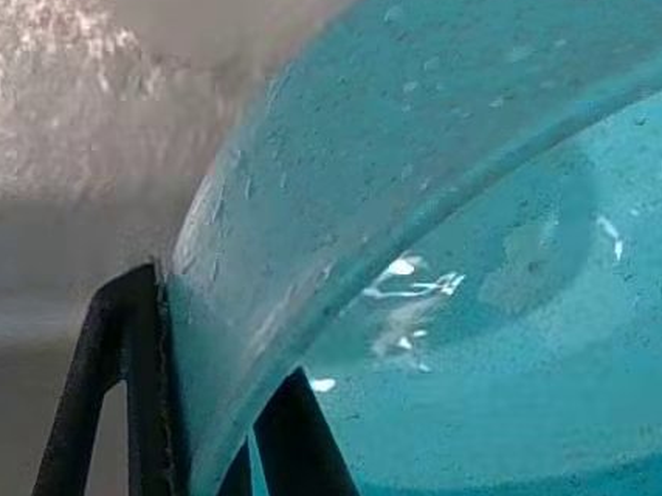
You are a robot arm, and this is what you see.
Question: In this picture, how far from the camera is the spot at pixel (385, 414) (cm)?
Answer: About 18.2 cm.

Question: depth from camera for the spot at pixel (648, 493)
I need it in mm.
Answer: Around 182 mm.

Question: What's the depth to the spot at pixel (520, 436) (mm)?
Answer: The camera is 186 mm from the spot at pixel (520, 436).

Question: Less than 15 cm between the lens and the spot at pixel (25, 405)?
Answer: No

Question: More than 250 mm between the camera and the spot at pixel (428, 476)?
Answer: No

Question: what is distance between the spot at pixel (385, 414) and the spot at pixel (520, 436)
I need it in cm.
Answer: 2.4 cm or so.

